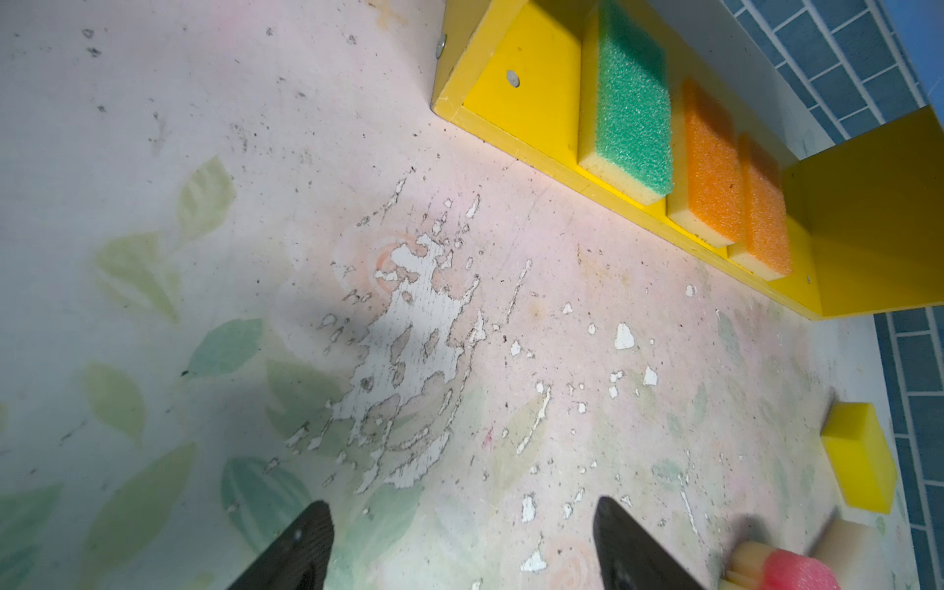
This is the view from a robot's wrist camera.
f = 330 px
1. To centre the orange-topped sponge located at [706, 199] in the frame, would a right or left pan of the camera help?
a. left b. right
b. right
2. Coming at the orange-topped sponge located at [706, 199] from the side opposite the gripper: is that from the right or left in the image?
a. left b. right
b. right
